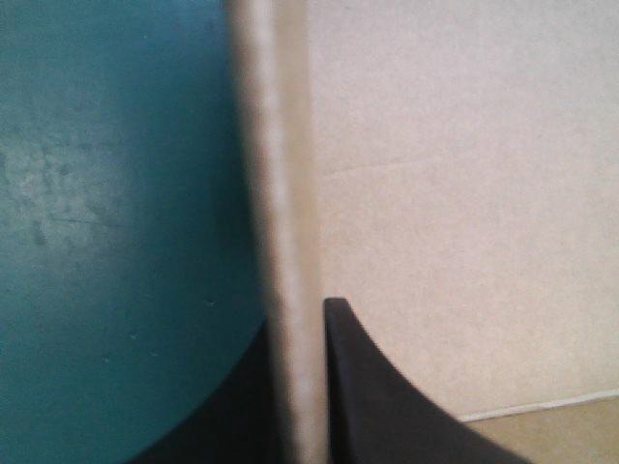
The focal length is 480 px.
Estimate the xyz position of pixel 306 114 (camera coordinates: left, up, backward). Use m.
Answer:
(0.000, 0.028, -0.142)

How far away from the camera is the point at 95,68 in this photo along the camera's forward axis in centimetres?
13.7

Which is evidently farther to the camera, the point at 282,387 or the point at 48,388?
the point at 48,388

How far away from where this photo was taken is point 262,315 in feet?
0.547

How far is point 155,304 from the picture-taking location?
0.161 m

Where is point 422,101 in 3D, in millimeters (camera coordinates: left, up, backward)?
(-35, 32, -143)

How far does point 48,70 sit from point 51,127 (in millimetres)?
16

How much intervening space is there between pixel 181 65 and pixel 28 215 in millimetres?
67

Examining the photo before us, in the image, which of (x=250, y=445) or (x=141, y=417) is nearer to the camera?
(x=250, y=445)

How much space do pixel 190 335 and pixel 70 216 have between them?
0.056 metres

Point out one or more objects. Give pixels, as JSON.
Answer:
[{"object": "box", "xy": [464, 193]}]

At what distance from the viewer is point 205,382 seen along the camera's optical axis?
0.173 m

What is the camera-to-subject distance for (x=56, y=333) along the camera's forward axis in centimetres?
16.1

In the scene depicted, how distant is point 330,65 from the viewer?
0.451 feet

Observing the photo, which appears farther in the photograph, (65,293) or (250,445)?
(65,293)

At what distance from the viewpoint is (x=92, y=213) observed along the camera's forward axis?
0.495ft

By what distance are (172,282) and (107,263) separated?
21 millimetres

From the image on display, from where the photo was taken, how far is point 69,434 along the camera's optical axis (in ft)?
0.571
